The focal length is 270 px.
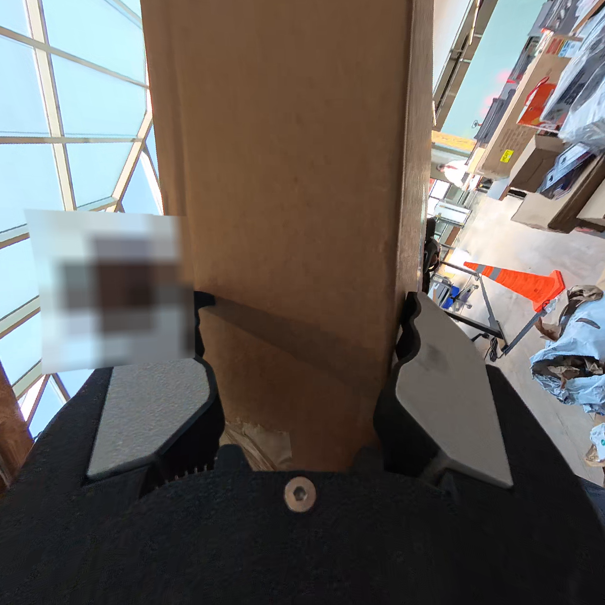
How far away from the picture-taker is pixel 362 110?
84mm

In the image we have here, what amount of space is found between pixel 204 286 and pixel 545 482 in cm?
12.3

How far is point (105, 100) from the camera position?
374.1cm

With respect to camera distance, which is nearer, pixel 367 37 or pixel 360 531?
pixel 360 531

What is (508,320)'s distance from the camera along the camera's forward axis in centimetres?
283.1

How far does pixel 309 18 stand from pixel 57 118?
4.288m

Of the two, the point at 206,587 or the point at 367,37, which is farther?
the point at 367,37

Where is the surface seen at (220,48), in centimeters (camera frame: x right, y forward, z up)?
(-2.9, 9.4, 8.8)

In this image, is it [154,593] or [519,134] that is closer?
[154,593]

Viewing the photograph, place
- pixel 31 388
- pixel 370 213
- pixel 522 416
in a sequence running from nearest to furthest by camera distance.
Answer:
pixel 522 416 < pixel 370 213 < pixel 31 388

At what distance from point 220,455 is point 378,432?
0.043 meters

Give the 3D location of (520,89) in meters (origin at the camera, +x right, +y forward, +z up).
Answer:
(1.605, 2.023, 1.564)

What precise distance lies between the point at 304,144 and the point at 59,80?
178.36 inches

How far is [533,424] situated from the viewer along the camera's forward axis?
6.7cm

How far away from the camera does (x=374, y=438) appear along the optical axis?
109mm

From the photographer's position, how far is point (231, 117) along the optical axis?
0.099 meters

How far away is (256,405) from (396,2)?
149 millimetres

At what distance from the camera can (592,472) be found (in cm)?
122.4

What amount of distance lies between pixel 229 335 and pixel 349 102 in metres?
0.098

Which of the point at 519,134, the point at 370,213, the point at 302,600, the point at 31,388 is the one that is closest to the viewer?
the point at 302,600

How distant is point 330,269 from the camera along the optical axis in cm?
9.9

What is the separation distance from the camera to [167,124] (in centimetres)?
10.9

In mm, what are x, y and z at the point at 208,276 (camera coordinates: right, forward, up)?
(-42, 119, 11)
